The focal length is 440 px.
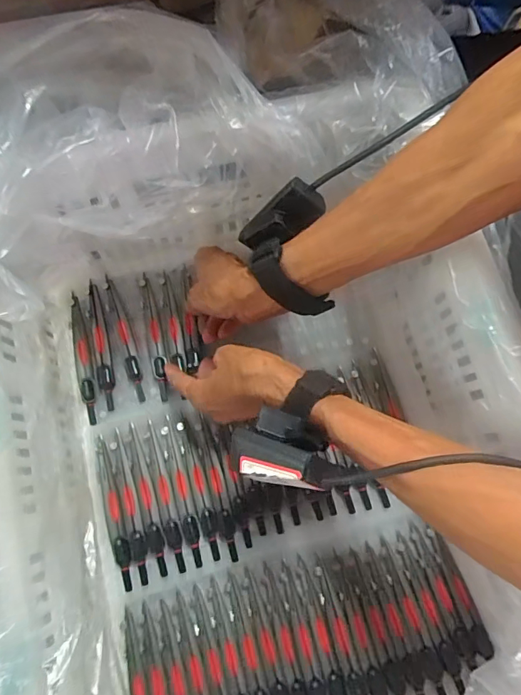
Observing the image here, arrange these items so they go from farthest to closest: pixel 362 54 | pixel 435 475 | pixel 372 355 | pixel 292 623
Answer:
1. pixel 372 355
2. pixel 292 623
3. pixel 362 54
4. pixel 435 475

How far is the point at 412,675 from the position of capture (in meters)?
0.36

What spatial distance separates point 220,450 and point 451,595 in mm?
236

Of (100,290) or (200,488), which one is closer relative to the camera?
(200,488)

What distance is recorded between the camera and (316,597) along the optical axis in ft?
1.24

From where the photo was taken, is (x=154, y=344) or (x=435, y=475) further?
(x=154, y=344)

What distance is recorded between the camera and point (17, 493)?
0.913 feet

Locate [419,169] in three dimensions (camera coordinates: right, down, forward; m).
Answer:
(0.085, -0.095, 0.236)

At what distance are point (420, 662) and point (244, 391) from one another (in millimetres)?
272

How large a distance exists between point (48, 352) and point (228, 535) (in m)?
0.22

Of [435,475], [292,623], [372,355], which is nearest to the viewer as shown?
[435,475]

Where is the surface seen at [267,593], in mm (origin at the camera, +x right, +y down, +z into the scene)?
(6, 211, 378)

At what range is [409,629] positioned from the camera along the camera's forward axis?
370 millimetres

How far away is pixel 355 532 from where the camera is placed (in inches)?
15.52

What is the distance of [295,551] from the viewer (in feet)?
1.28

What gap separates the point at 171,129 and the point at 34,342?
0.20 meters

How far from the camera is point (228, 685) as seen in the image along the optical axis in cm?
35.2

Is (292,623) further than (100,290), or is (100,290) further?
(100,290)

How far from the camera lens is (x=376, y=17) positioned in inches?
11.35

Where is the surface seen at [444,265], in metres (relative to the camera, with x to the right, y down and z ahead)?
(0.130, -0.058, 0.311)

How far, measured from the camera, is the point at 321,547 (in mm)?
392

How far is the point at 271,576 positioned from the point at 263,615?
0.097ft

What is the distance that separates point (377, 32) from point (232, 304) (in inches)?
8.16
